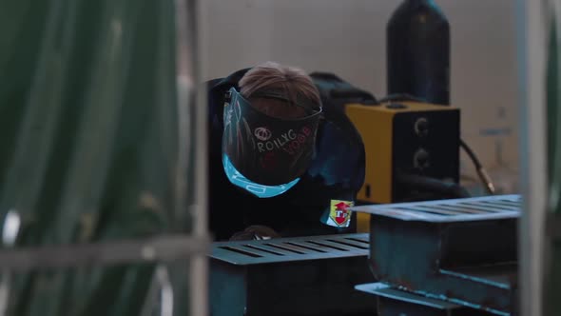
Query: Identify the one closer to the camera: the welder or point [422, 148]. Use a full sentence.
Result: Of point [422, 148] and the welder, the one nearer the lens is the welder.
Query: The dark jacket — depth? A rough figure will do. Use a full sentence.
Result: In this image, the depth of the dark jacket is roughly 3.7 metres.
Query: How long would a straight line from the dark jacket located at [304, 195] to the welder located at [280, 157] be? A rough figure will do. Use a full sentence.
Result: The real-world distance between the dark jacket located at [304, 195] and the welder located at [280, 157] is approximately 0.2 metres.
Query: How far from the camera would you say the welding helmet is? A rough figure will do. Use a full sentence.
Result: The welding helmet appears at a camera distance of 3.5 metres.
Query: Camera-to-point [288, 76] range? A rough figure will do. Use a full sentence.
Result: The picture puts point [288, 76] at a depth of 3.6 metres.
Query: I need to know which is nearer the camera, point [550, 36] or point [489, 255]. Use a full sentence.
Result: Between point [550, 36] and point [489, 255], the lens is nearest to point [550, 36].
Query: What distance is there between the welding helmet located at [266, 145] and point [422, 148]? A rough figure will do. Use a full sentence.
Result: A straight line from the welding helmet located at [266, 145] to point [422, 148] would be 1.1 metres long.
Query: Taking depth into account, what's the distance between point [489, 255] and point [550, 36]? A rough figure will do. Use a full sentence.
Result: Point [489, 255] and point [550, 36] sit about 0.5 metres from each other.
